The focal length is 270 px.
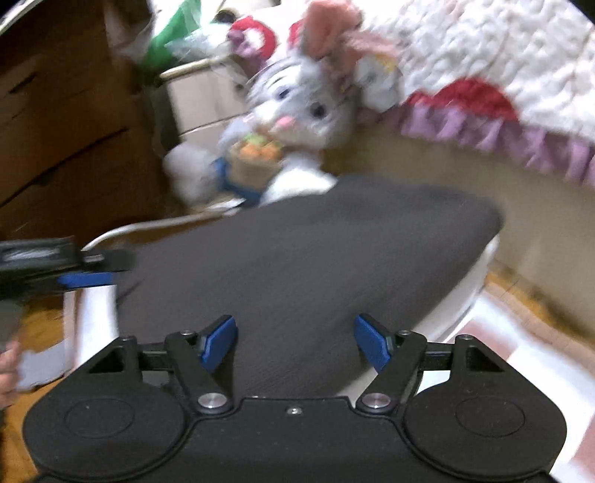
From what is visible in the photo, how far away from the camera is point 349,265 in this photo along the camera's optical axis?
0.596ft

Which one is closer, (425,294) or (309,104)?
(425,294)

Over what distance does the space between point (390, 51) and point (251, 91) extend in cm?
26.9

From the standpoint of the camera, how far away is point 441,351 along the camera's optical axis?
81mm

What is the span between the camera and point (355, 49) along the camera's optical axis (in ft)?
1.03

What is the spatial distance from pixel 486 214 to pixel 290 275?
0.681 ft

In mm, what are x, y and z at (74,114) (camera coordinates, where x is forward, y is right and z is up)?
(287, -339, 227)

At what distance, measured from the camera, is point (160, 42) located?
16.80 inches

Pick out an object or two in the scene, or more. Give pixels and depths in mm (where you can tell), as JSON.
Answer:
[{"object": "garment", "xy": [298, 260], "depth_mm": 190}, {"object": "drawer cabinet", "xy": [56, 130]}]

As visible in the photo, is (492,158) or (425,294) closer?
(425,294)

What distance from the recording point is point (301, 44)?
37.9cm

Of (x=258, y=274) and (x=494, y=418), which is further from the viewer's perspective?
(x=258, y=274)

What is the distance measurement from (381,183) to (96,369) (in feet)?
1.07

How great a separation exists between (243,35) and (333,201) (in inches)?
19.95

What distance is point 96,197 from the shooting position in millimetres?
368

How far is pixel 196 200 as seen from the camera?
19.11 inches

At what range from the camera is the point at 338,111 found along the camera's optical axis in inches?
17.32

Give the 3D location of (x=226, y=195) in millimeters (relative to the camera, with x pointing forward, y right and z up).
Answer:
(526, -129, 125)
